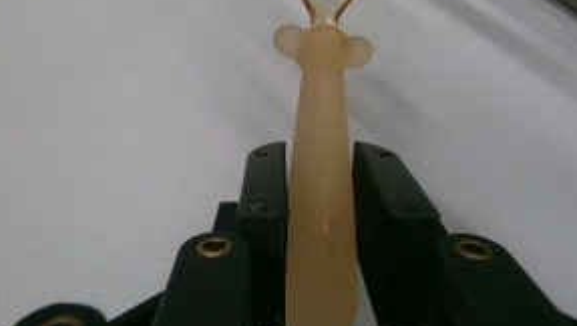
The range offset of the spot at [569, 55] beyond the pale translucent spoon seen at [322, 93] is 2.3 inches.
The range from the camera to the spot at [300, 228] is 3.3 inches.
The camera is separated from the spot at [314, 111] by 3.7 inches.
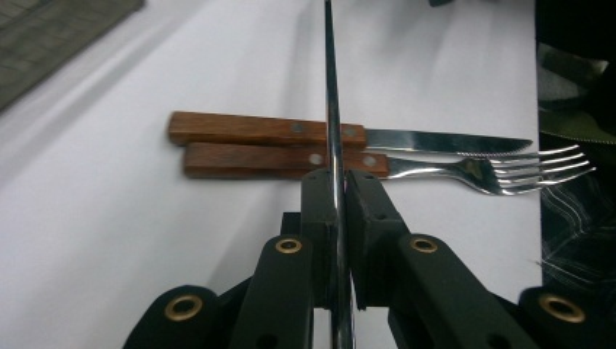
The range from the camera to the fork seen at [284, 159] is 5.9 inches.
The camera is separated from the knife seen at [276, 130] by 6.1 inches.
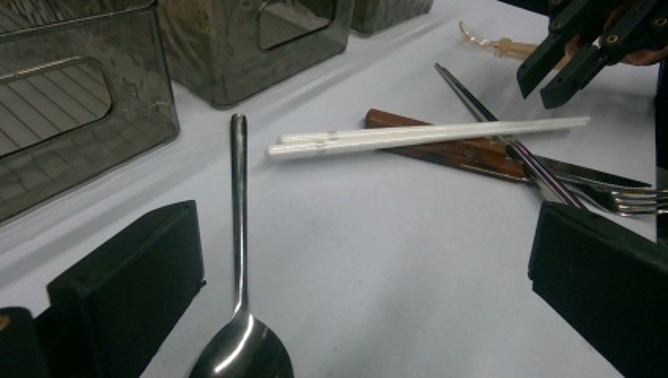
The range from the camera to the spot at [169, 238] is 2.9 inches.
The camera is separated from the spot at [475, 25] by 16.3 inches.
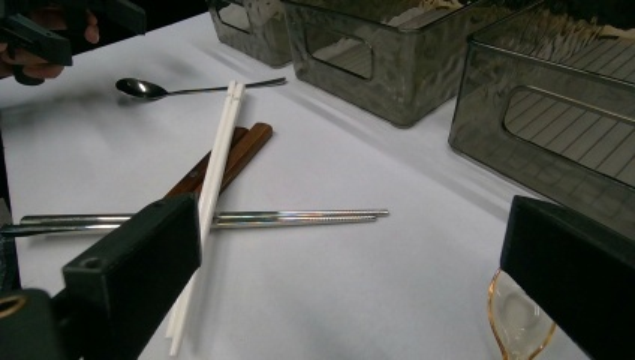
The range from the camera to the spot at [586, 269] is 2.7 inches.
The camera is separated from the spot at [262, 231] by 8.0 inches.
